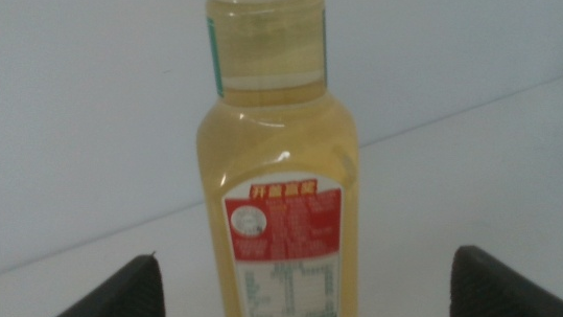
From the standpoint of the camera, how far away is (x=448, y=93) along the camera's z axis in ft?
1.511

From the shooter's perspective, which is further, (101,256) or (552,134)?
(552,134)

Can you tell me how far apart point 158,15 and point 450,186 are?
0.811 ft

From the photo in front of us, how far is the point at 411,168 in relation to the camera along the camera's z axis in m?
0.395

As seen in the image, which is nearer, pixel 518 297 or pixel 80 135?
pixel 518 297

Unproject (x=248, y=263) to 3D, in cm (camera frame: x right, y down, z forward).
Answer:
(-1.2, 3.8, 17.3)

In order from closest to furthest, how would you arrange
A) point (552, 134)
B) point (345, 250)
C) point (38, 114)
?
point (345, 250) < point (38, 114) < point (552, 134)

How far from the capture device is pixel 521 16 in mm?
458

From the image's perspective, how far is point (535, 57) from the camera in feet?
1.631

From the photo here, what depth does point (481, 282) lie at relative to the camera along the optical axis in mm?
99

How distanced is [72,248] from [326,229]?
0.245m

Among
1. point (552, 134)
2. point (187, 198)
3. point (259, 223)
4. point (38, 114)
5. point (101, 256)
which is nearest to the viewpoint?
point (259, 223)

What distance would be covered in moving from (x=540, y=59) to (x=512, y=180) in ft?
0.676

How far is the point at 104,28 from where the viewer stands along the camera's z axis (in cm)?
29.0

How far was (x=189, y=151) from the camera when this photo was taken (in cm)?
35.7

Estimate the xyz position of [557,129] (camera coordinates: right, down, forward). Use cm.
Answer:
(25.4, -2.7, 43.2)

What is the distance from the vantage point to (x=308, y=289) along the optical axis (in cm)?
17.7

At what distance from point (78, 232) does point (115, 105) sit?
100mm

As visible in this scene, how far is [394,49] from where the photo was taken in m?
0.403

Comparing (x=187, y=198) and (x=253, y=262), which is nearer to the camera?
(x=253, y=262)

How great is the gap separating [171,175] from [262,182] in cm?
21.5

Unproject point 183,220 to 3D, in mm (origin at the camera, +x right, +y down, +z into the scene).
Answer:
(-74, 47, 360)

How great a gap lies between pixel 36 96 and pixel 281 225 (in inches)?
8.01
